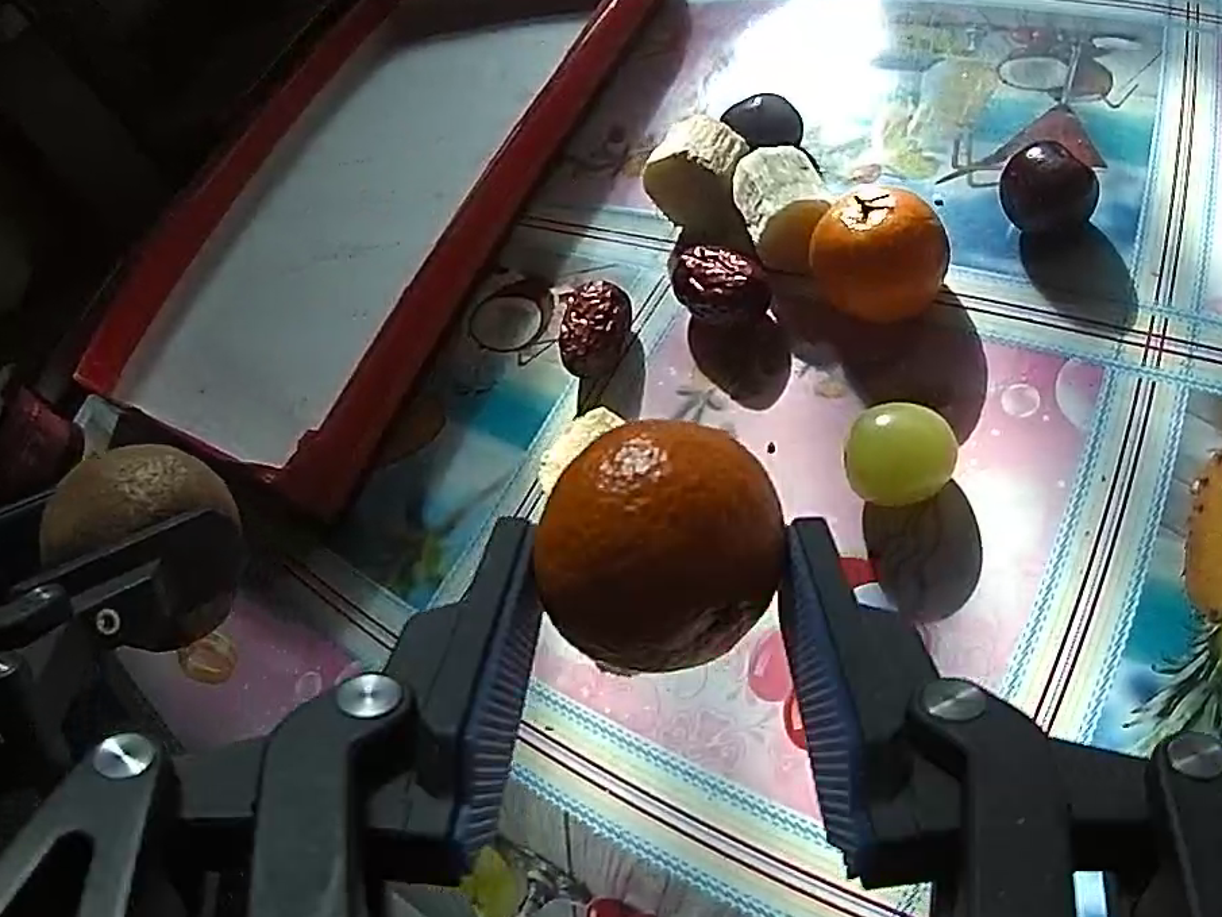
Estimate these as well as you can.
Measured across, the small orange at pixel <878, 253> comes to 3.5 centimeters.
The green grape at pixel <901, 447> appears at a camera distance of 17.1 centimeters.
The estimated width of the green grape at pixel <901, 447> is 2.5 centimeters.
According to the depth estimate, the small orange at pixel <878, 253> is 19.6 centimeters from the camera.
